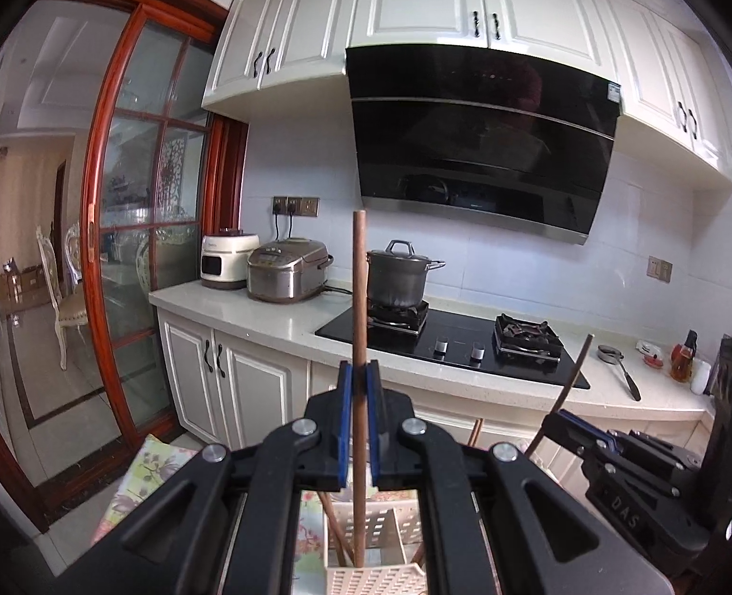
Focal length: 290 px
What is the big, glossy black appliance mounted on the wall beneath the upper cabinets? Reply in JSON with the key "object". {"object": "range hood"}
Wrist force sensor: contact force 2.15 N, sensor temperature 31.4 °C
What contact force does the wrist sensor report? 2.15 N
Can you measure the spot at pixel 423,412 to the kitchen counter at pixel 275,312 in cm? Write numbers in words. fifty-seven centimetres
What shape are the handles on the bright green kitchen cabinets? The cabinets are white, with curved black handles.
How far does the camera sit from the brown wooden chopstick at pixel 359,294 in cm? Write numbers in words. thirteen centimetres
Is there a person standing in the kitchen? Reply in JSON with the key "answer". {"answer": "no"}
